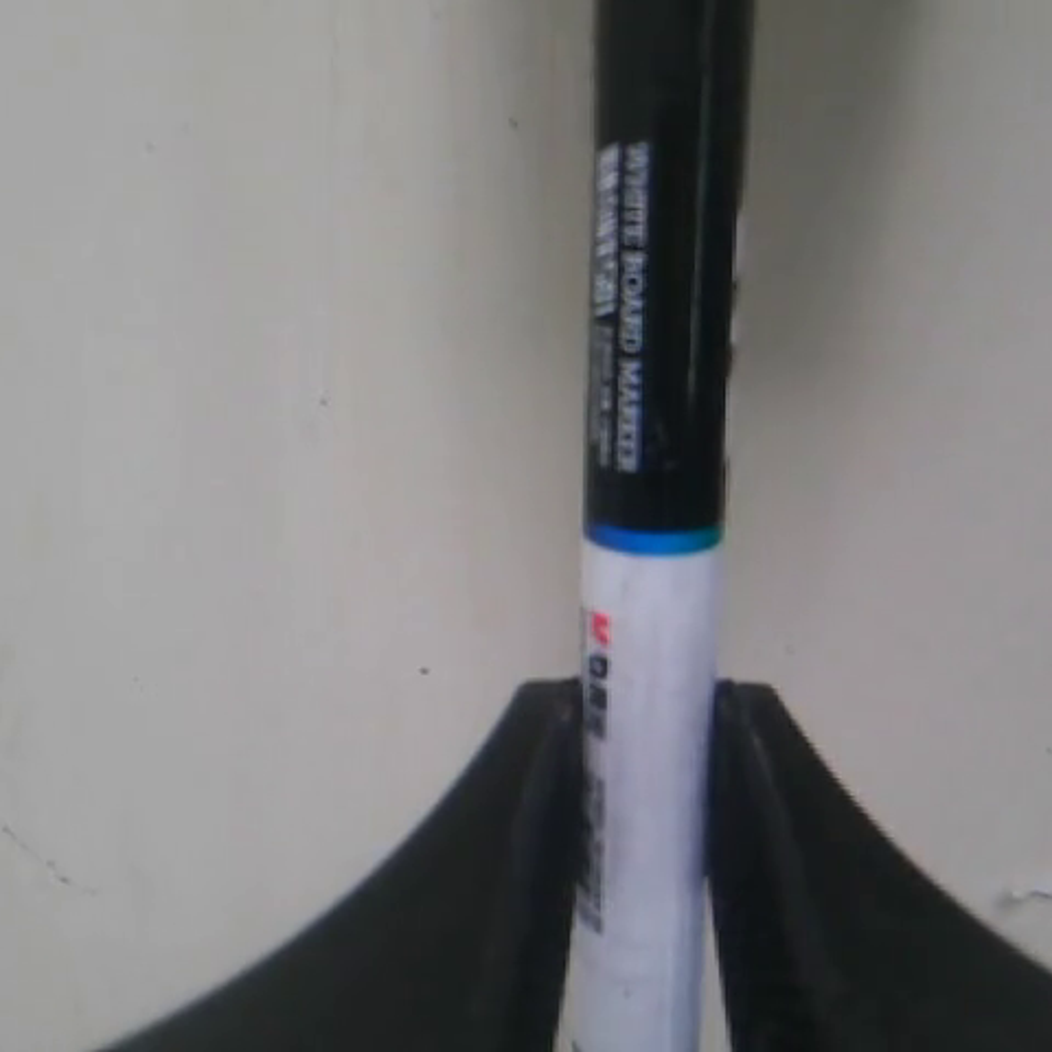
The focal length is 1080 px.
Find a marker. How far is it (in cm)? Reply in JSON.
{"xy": [671, 55], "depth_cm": 9.2}
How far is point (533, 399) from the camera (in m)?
0.166
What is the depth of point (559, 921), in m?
0.096
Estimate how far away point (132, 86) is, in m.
0.150
